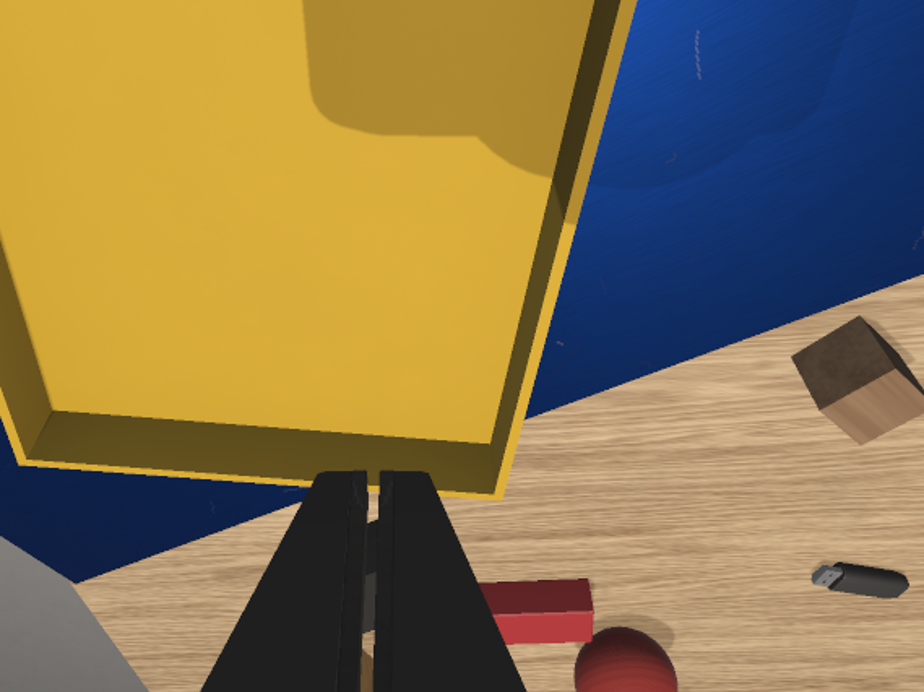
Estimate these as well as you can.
Q: Which way must you shift to be aligned with the cube at (859,380): left or right? Tell me briefly.
A: My answer: right.
Q: Work out how far the gripper fingertips are from the plug at (861,580). Answer in a sentence.
A: That's about 40.3 cm.
Q: If we only count the gripper's forward direction, how far is the ball at (624,663) from the fingertips? Tell me briefly.
A: 14.0 cm from the fingertips.
Q: What's the approach-axis offset to the cube at (859,380) from the fingertips? Tell me briefly.
A: 14.1 cm along the approach axis.
Q: gripper to the ball at (624,663): go left or go right? Answer in a sentence.
A: The answer is right.
Q: What's the remaining forward stroke to the tray at (259,173)? Answer in a sentence.
A: The tray at (259,173) is 16.8 cm ahead.
Q: Is the surface at (702,415) leftward or rightward of the gripper? Tell me briefly.
A: Should be right.
Q: How much more forward travel do the fingers need to be level with the block at (541,609)? Tell me briefly.
A: Estimated 15.5 cm.
